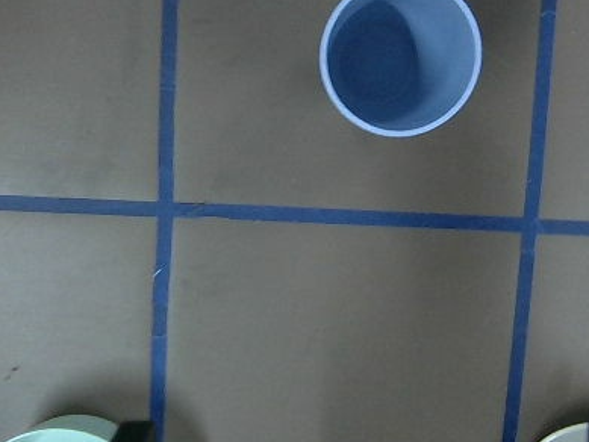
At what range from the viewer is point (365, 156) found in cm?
44.5

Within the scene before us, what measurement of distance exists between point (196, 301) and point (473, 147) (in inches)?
8.02

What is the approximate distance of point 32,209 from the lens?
1.477ft

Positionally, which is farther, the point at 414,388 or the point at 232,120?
the point at 414,388

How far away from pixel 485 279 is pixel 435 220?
51mm

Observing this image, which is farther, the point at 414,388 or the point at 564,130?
the point at 414,388

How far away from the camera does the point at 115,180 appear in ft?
1.47

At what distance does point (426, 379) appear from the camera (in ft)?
1.54

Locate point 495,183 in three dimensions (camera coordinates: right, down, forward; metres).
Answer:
(0.129, -0.024, 0.448)

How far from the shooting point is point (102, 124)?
1.447ft

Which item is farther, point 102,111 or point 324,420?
point 324,420

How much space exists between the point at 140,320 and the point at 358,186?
6.49 inches

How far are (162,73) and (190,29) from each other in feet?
0.10

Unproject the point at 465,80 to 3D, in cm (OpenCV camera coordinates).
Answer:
(8.4, -6.9, 34.1)

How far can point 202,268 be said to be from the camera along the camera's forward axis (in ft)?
1.50

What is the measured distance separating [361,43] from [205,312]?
199mm

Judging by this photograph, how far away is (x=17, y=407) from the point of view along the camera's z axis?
1.551ft

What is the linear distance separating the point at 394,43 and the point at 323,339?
19.6cm

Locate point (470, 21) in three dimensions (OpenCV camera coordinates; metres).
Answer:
(0.084, -0.095, 0.330)

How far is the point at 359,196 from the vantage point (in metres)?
0.45

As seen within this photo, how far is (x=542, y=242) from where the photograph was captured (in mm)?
455
